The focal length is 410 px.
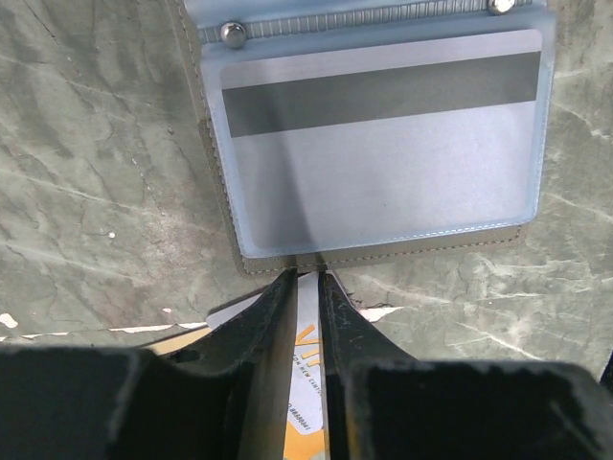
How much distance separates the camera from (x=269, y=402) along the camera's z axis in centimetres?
8.4

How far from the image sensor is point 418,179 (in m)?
0.12

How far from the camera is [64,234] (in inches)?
5.71

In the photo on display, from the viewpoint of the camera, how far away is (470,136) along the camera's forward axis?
0.12 m

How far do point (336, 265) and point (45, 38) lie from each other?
11.2 centimetres

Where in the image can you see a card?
(306, 335)

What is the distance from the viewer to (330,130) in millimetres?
115

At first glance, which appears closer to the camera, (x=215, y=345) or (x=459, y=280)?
(x=215, y=345)

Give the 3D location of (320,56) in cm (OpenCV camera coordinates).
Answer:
(0.4, -4.5, 10.7)

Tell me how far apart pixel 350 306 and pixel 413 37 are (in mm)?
72

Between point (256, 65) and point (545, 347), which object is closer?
point (256, 65)

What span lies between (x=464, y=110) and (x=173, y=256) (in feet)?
0.35

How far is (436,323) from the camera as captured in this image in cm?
17.1

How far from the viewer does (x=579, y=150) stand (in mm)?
135

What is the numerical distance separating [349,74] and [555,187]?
0.286 feet

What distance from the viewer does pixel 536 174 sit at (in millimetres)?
123

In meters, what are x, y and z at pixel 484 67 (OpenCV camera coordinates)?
(0.048, -0.043, 0.108)

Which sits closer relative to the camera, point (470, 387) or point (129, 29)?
point (470, 387)
